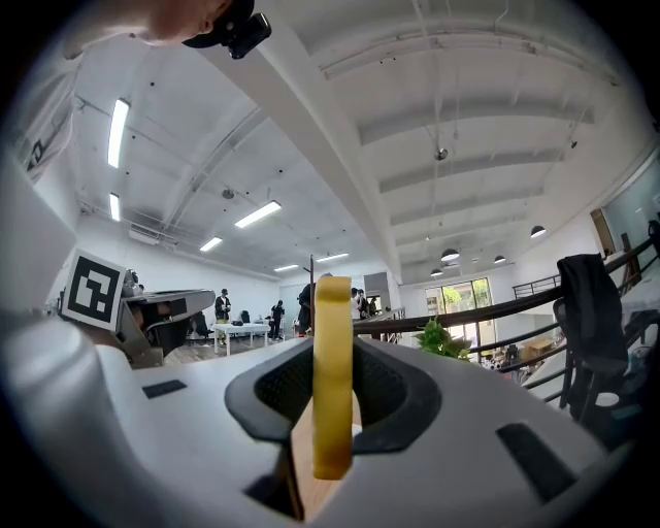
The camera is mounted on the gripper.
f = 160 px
* **Euclidean distance the surface at (461, 246) to the surface at (315, 183) (m):** 6.55
* **camera-to-surface at (208, 227) distance (m):** 4.26
* **viewer distance to the surface at (315, 183) (m):** 3.23
